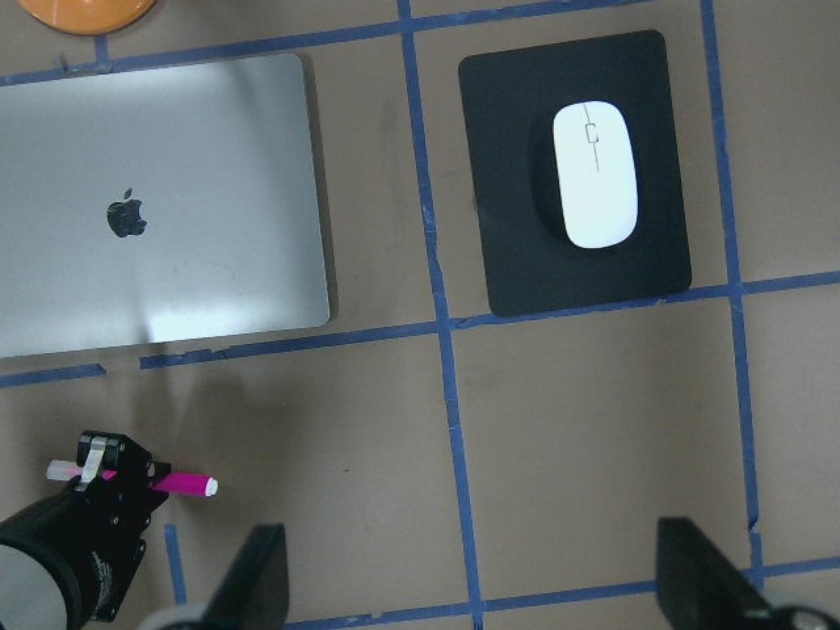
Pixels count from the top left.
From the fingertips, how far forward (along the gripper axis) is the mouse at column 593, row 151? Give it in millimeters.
About 323 mm.

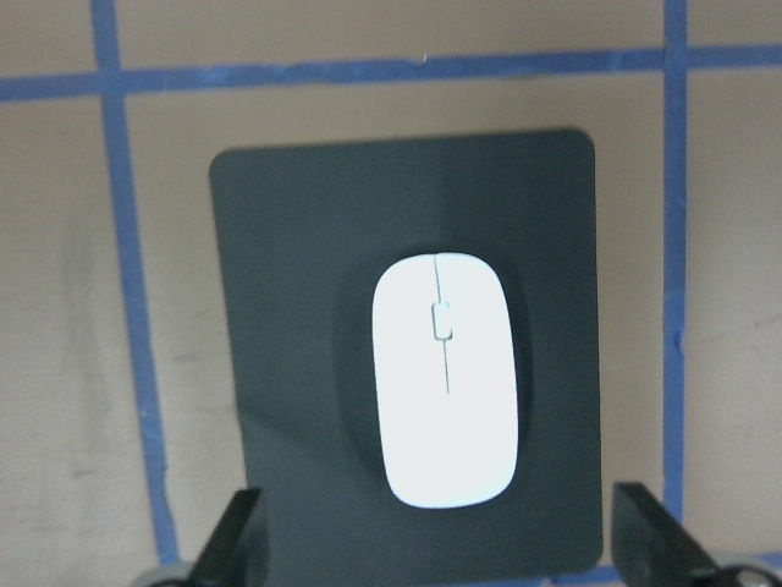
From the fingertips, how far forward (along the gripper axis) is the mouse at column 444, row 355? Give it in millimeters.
About 75 mm.

